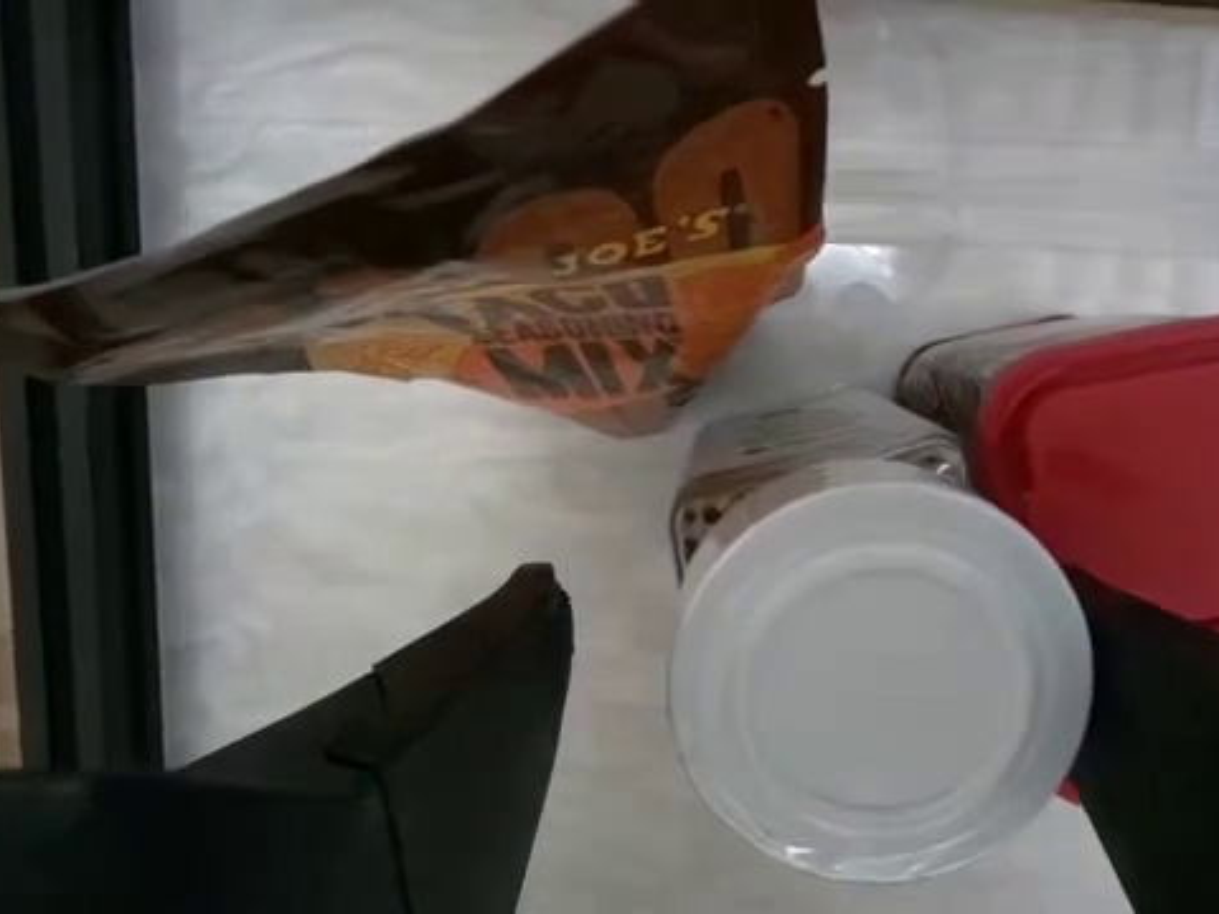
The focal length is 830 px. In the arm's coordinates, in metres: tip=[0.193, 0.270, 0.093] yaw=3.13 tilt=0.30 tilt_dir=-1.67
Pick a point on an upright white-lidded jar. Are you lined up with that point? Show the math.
Upright white-lidded jar: pixel (879, 661)
Spot straight below the gripper: (796, 607)
Error right in the picture ≈ 0.005 m
Error up in the picture ≈ 0.001 m
Picture right, in the arm's axes = (cos(yaw), sin(yaw)) = (cos(3.13), sin(3.13)) = (-1.000, 0.012)
Picture up, in the arm's axes = (-sin(yaw), cos(yaw)) = (-0.012, -1.000)
Move = error right * picture right + error up * picture up = 0.005 * (-1.000, 0.012) + 0.001 * (-0.012, -1.000) = (-0.005, -0.001) m
Goal = tip + move = (0.193, 0.270) + (-0.005, -0.001) = (0.188, 0.269) m
Length of the move = sqrt((-0.005)^2 + (-0.001)^2) = 0.005 m
Lined up (within 0.02 m)? 0.005 < 0.02, so yes
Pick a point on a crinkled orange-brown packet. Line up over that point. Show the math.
Crinkled orange-brown packet: pixel (511, 255)
Spot straight below the gripper: (796, 607)
Error right in the picture ≈ -0.031 m
Error up in the picture ≈ 0.042 m
Picture right, in the arm's axes = (cos(yaw), sin(yaw)) = (cos(3.13), sin(3.13)) = (-1.000, 0.012)
Picture up, in the arm's axes = (-sin(yaw), cos(yaw)) = (-0.012, -1.000)
Move = error right * picture right + error up * picture up = -0.031 * (-1.000, 0.012) + 0.042 * (-0.012, -1.000) = (0.030, -0.042) m
Goal = tip + move = (0.193, 0.270) + (0.030, -0.042) = (0.223, 0.228) m
Length of the move = sqrt(0.030^2 + (-0.042)^2) = 0.052 m
Lined up before the move (within 0.02 m)? 0.052 >= 0.02, so no
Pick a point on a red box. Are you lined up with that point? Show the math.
Red box: pixel (1184, 470)
Spot straight below the gripper: (796, 607)
Error right in the picture ≈ 0.051 m
Error up in the picture ≈ 0.019 m
Picture right, in the arm's axes = (cos(yaw), sin(yaw)) = (cos(3.13), sin(3.13)) = (-1.000, 0.012)
Picture up, in the arm's axes = (-sin(yaw), cos(yaw)) = (-0.012, -1.000)
Move = error right * picture right + error up * picture up = 0.051 * (-1.000, 0.012) + 0.019 * (-0.012, -1.000) = (-0.051, -0.018) m
Goal = tip + move = (0.193, 0.270) + (-0.051, -0.018) = (0.142, 0.252) m
Length of the move = sqrt((-0.051)^2 + (-0.018)^2) = 0.054 m
Lined up (within 0.02 m)? 0.054 >= 0.02, so no
